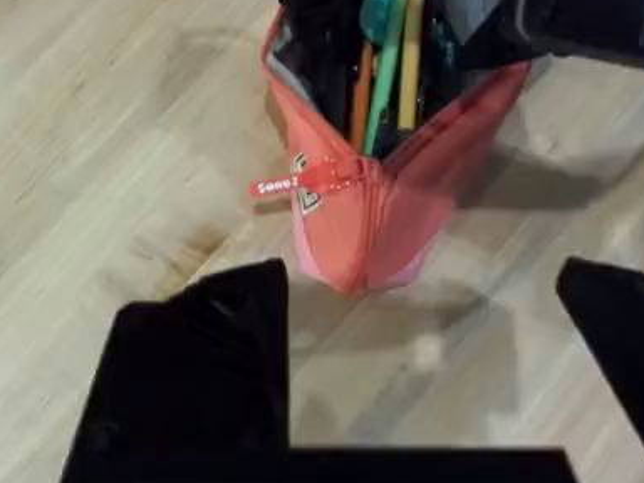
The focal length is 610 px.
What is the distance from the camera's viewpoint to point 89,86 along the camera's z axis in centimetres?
40.7

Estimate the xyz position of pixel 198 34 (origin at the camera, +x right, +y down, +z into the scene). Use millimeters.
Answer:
(-86, -144, 418)

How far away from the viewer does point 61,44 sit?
0.410 m

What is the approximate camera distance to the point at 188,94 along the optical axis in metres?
0.410

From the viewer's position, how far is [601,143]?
42.4cm

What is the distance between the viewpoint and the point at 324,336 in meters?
0.391

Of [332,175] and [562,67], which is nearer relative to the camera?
[332,175]

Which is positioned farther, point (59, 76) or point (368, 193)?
point (59, 76)

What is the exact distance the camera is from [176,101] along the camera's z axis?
40.9 centimetres

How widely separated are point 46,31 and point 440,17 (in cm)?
26.8

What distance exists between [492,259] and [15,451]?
32.4cm

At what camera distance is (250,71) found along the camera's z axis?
41.6cm

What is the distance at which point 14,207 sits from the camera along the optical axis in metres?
0.390

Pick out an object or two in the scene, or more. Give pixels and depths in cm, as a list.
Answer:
- soft coral-pink fabric pencil pouch [399, 202]: 33.6 cm

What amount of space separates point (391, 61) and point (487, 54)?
0.056 m

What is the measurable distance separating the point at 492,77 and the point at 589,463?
0.801 feet

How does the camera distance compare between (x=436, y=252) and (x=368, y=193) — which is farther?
(x=436, y=252)

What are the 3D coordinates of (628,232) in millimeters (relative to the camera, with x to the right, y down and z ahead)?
(201, -6, 416)
